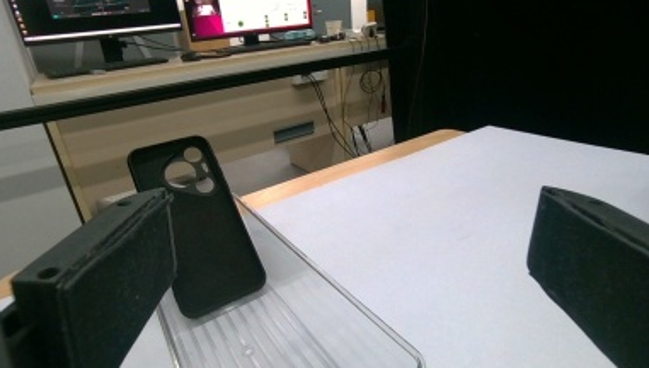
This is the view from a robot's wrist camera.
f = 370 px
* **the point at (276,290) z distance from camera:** 33.4 cm.
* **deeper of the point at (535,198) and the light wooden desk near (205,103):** The light wooden desk near (205,103).
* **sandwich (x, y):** Not found.
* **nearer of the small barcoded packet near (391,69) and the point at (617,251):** Not in frame.
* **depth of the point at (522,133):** 67.2 cm.
